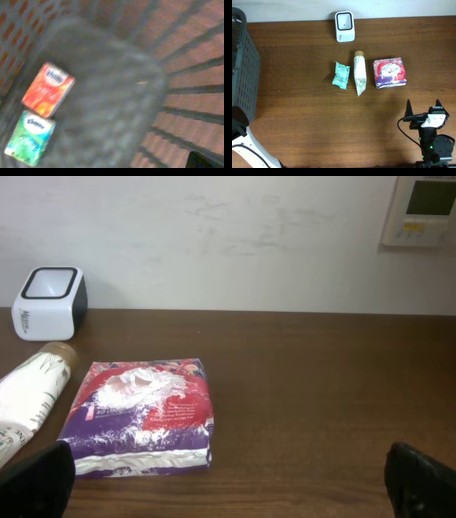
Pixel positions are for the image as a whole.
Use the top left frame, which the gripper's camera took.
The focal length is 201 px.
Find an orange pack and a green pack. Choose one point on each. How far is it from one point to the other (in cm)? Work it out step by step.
Orange pack: at (49, 89), depth ≈ 31.2 cm
Green pack: at (31, 138), depth ≈ 30.6 cm
Gap across the image ≈ 7.9 cm
Depth gap = 31.2 - 30.6 = 0.6 cm
Total distance = √(gap across the image² + depth gap²) = √(7.9² + 0.6²) = 7.9 cm
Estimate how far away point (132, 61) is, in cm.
33.3
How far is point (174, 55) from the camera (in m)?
0.275
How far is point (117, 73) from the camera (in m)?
0.333
